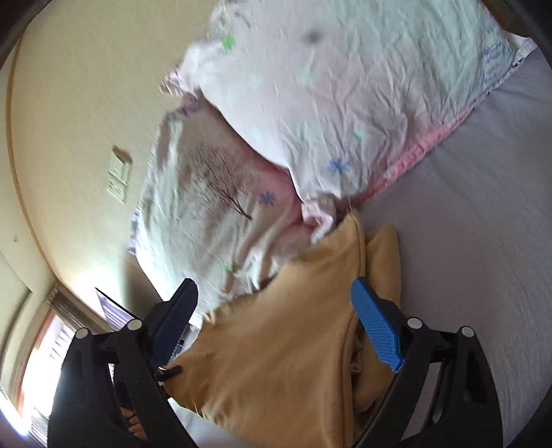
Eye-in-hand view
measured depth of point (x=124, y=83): 321 millimetres
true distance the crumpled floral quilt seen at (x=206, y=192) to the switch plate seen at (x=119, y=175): 411 millimetres
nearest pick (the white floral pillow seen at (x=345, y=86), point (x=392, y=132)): the white floral pillow seen at (x=345, y=86)
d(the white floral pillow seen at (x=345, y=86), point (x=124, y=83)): 506 millimetres
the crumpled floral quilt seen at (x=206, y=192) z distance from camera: 320 millimetres
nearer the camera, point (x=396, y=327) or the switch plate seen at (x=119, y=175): point (x=396, y=327)
